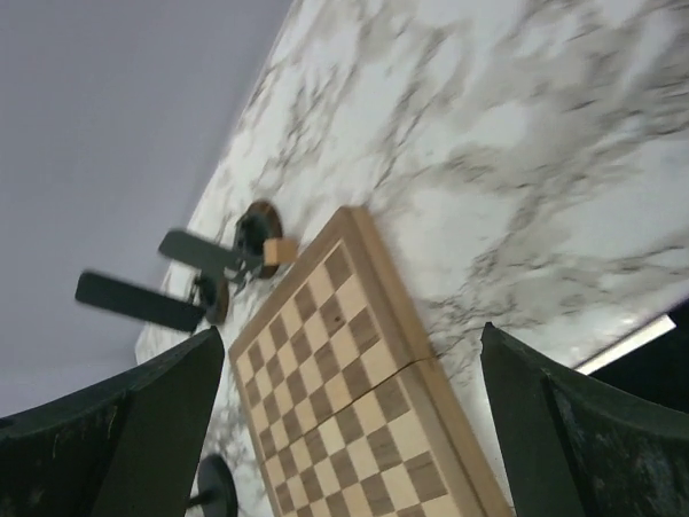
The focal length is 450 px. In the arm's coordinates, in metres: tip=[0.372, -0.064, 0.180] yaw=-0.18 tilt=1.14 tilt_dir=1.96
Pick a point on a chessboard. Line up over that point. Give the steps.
Chessboard: pixel (373, 463)
Spot straight below the gripper: (578, 310)
Offset right in the image ~ -0.155 m
Offset up in the image ~ -0.128 m
Image right, in the arm's axes = (cos(yaw), sin(yaw)) = (cos(-0.18), sin(-0.18)) = (0.984, -0.179)
Image up, in the arm's axes = (-sin(yaw), cos(yaw)) = (0.179, 0.984)
Move = offset right * image right + offset up * image up = -0.155 * (0.984, -0.179) + (-0.128) * (0.179, 0.984) = (-0.175, -0.098) m
New position = tip + move = (0.372, -0.064) + (-0.175, -0.098) = (0.197, -0.162) m
Length of the move = sqrt((-0.175)**2 + (-0.098)**2) = 0.201 m
Already lined up (within 0.02 m)? 0.201 >= 0.02, so no
